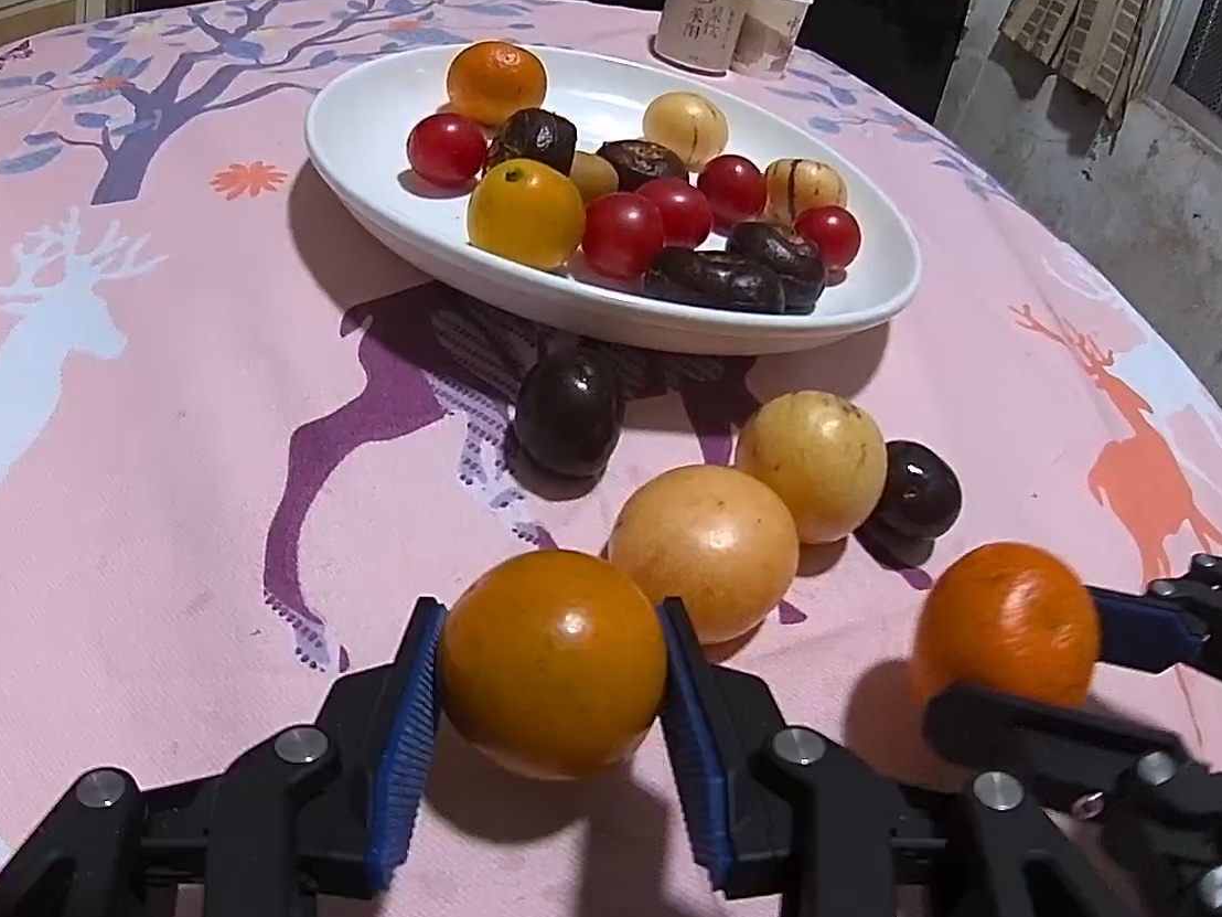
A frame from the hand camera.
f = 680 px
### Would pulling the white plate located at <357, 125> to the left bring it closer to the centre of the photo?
no

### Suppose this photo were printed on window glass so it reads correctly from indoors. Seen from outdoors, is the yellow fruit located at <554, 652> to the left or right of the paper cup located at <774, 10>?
right

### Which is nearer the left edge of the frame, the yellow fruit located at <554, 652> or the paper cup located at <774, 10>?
the yellow fruit

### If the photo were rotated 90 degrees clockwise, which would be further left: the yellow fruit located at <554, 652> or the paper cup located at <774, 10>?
the yellow fruit

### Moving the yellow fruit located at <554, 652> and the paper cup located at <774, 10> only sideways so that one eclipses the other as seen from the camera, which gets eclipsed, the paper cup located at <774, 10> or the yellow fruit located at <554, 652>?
the paper cup

